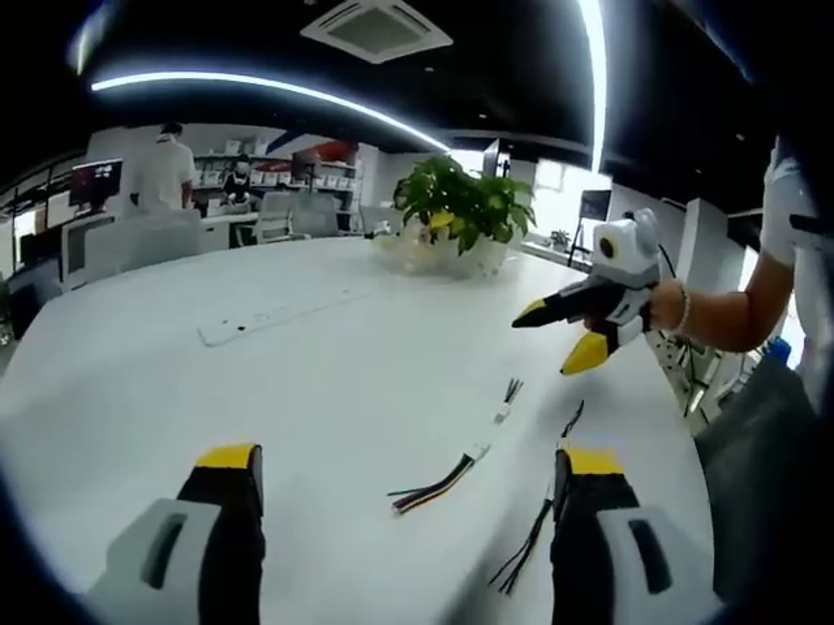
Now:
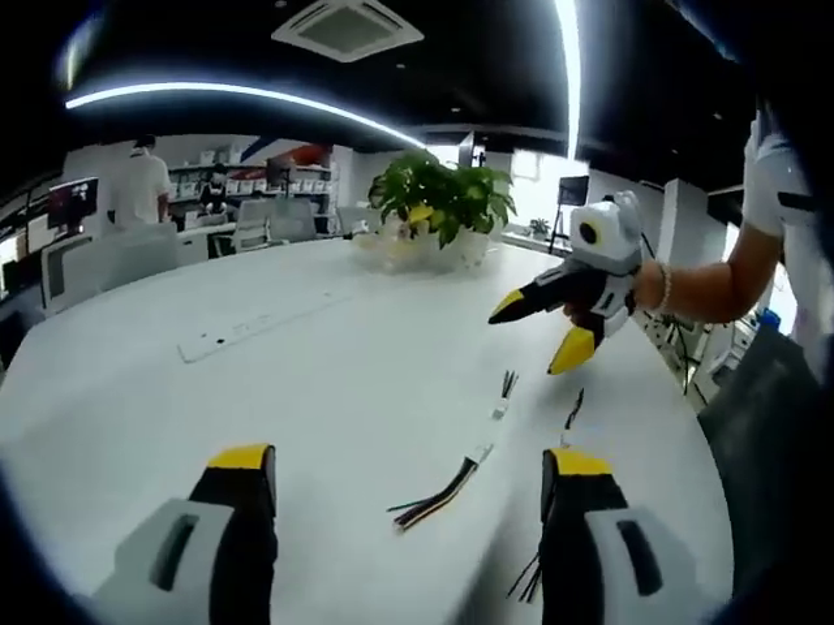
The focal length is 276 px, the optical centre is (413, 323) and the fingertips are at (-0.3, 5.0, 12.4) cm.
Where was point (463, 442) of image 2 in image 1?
[462, 439]
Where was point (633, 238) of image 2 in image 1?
[651, 254]
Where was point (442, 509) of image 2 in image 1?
[438, 498]
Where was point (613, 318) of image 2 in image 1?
[626, 326]
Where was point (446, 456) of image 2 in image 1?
[446, 452]
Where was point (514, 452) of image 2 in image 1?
[512, 453]
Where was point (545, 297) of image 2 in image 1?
[566, 307]
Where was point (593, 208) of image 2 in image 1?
[613, 225]
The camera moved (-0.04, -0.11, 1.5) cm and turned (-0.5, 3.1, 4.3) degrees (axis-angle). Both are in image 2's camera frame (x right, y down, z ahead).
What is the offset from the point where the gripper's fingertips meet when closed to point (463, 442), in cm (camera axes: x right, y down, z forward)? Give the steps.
Match in image 1: (462, 439)
Lens distortion: too large to triangulate
Estimated depth ~ 19.2 cm
Right of the camera ~ 3.7 cm
Down from the camera ~ 8.9 cm
Offset = (right, down, depth) - fingertips = (3.7, 8.9, 19.2) - (-0.3, 5.0, 12.4) = (4.0, 3.9, 6.8) cm
Between the fingers? no
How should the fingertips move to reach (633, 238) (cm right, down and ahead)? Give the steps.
Match in image 1: (651, 254)
Lens distortion: too large to triangulate
Estimated depth ~ 18.8 cm
Right of the camera ~ 20.7 cm
Down from the camera ~ -8.0 cm
Offset = (right, down, depth) - fingertips = (20.7, -8.0, 18.8) - (-0.3, 5.0, 12.4) = (21.0, -13.0, 6.4) cm
Between the fingers? no
